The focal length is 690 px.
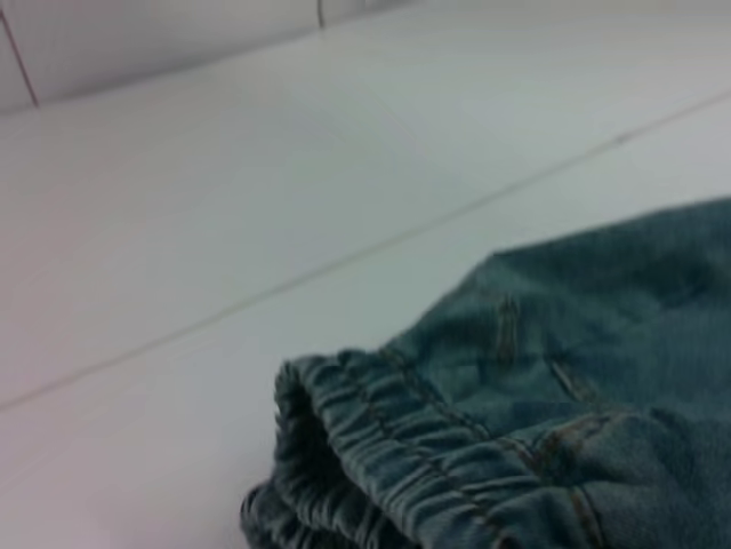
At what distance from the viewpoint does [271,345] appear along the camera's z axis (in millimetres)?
341

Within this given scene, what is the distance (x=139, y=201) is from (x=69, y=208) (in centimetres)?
5.5

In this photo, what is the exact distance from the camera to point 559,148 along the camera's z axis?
0.502 m

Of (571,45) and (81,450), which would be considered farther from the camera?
(571,45)

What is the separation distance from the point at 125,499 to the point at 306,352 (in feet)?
0.338

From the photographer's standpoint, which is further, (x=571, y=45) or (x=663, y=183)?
(x=571, y=45)

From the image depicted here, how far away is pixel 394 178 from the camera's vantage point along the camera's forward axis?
0.492m

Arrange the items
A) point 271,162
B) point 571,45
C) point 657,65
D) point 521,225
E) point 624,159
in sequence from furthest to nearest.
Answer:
point 571,45 > point 657,65 > point 271,162 > point 624,159 > point 521,225

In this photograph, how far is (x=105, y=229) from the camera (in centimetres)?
48.0

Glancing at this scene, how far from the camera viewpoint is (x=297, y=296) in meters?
0.376

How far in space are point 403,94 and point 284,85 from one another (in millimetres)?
143

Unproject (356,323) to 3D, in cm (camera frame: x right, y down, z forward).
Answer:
(0.0, 2.3, 34.8)

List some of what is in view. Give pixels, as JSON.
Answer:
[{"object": "ruffled waistband", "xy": [377, 459]}]

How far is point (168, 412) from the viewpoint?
1.011ft

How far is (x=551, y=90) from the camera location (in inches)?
23.92

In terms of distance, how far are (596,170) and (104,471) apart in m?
0.349

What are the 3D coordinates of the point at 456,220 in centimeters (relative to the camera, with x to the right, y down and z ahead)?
(6.1, -3.6, 42.8)

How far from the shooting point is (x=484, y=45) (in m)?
0.760
